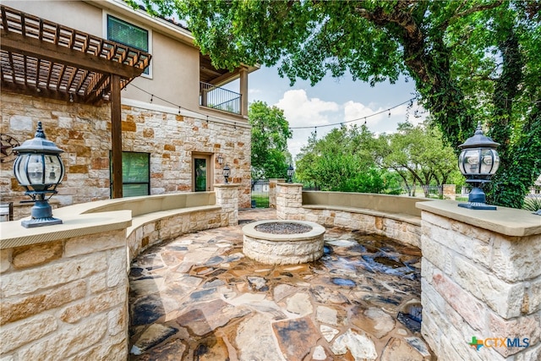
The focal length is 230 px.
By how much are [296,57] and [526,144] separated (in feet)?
17.2

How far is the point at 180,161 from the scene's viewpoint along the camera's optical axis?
277 inches

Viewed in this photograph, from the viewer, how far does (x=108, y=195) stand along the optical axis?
573 centimetres

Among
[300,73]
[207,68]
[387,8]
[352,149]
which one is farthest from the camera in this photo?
[352,149]

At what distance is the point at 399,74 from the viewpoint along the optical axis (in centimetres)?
614

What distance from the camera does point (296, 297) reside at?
2482 millimetres

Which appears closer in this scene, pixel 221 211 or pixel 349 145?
pixel 221 211

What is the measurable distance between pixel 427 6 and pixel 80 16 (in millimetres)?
7352

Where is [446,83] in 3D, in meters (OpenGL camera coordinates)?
(3.76, 2.08, -4.94)

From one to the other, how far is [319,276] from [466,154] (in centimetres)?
211

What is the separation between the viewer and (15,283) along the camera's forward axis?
1.12 m

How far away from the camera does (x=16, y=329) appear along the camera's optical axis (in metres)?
1.13

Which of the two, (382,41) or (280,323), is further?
(382,41)

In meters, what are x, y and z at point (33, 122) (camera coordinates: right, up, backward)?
(-4.96, 1.22, -4.84)

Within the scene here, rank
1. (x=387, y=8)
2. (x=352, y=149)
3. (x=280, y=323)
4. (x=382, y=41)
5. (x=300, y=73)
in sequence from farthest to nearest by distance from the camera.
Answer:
1. (x=352, y=149)
2. (x=300, y=73)
3. (x=382, y=41)
4. (x=387, y=8)
5. (x=280, y=323)

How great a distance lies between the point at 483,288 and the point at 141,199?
5025 mm

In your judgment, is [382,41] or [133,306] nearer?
[133,306]

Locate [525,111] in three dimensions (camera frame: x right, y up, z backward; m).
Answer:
(5.44, 1.48, -4.94)

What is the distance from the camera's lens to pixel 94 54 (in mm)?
4059

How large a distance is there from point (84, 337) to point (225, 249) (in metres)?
2.73

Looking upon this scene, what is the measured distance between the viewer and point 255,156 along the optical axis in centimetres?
1378

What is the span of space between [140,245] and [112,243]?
2.82 metres

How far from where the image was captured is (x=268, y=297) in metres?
2.48
